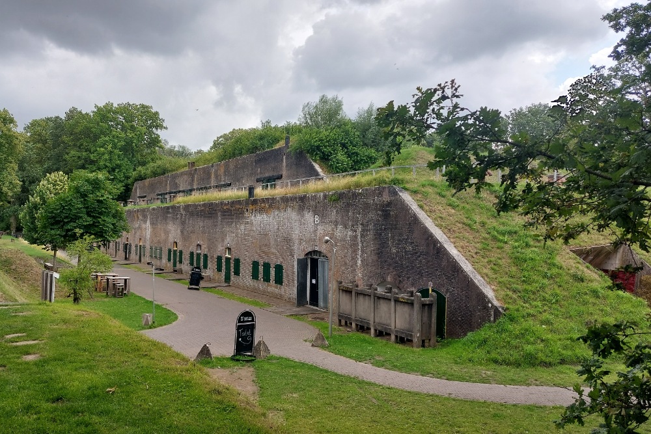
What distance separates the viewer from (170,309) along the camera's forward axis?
60.9ft

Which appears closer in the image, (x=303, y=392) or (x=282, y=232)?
(x=303, y=392)

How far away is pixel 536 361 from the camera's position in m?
10.5

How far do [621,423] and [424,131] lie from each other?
2754 millimetres

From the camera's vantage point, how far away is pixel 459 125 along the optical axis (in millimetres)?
4363

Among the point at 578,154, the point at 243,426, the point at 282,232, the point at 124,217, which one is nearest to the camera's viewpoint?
the point at 578,154

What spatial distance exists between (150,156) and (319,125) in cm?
3781

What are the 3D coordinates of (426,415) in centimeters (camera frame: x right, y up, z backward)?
(154, -303, -757)

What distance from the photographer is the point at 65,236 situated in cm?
2334

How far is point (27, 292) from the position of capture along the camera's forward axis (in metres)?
19.8

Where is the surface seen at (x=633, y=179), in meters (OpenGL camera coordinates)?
(2.31, 0.28, -3.73)

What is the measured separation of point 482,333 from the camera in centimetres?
1166

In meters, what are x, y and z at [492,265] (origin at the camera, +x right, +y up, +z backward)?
(4.52, -1.32, -13.41)

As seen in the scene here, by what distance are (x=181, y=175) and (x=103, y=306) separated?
28929 millimetres

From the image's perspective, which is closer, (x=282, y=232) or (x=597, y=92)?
(x=597, y=92)

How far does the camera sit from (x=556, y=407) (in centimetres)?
804

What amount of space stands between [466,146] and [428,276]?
992 cm

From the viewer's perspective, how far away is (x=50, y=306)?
12.5m

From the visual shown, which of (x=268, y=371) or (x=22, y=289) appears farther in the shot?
(x=22, y=289)

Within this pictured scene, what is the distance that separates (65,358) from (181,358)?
1.83m

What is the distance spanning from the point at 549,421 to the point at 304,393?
385 centimetres

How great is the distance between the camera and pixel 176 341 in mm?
12961

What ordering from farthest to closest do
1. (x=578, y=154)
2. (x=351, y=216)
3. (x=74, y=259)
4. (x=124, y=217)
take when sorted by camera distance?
(x=74, y=259), (x=124, y=217), (x=351, y=216), (x=578, y=154)
